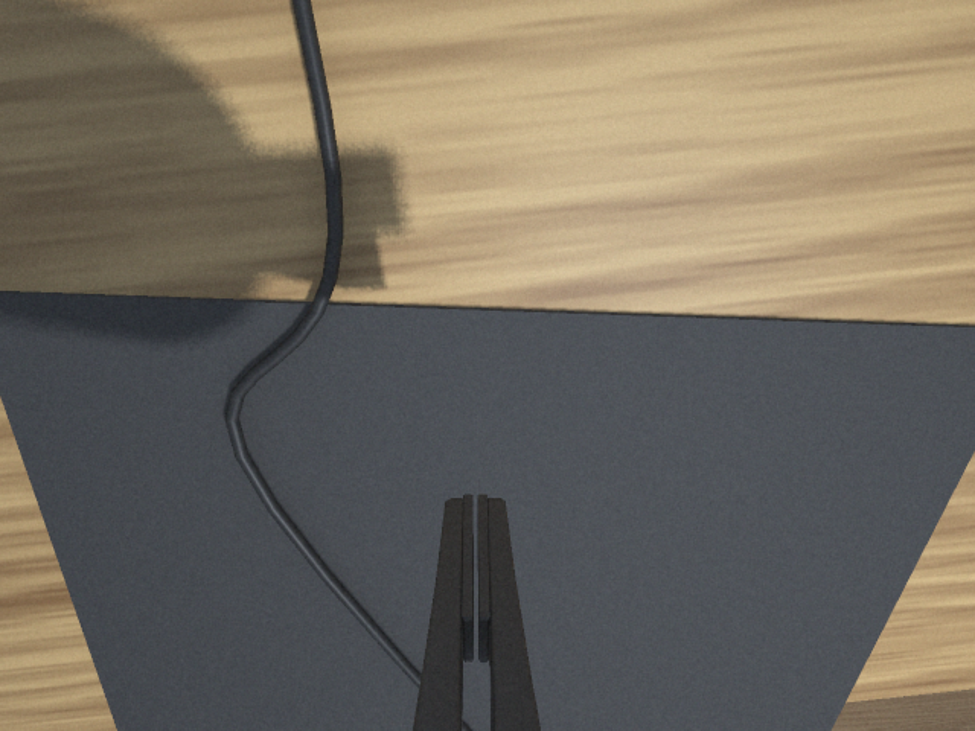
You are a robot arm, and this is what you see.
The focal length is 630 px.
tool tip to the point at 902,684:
10.9in
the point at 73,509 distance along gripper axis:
2.3in
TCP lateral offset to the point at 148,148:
Left by 3.3in
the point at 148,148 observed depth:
6.4in
